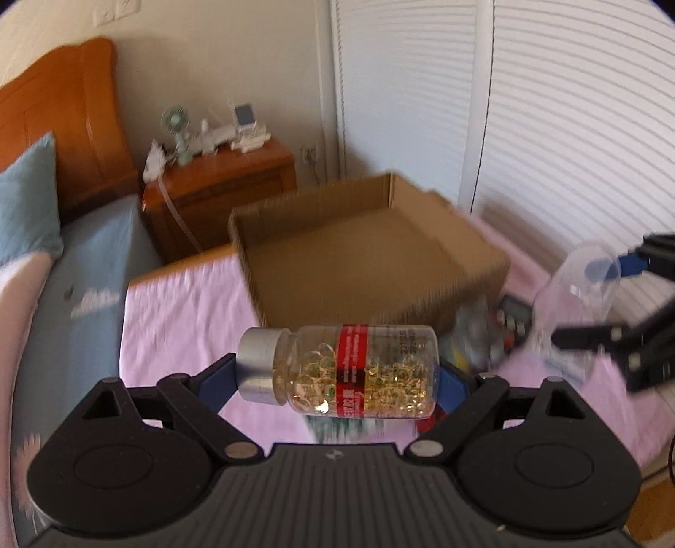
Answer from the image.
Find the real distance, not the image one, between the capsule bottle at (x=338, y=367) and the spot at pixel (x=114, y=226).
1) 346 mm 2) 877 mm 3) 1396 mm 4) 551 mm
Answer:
2
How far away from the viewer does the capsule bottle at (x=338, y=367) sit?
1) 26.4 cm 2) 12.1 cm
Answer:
2
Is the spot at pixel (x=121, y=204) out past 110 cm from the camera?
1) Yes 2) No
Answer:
2
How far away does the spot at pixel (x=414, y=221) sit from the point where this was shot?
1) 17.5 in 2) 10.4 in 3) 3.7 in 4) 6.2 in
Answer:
1
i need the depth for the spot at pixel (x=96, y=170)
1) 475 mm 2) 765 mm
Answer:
2
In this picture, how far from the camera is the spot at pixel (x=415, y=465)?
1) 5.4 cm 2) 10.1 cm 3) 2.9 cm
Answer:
1
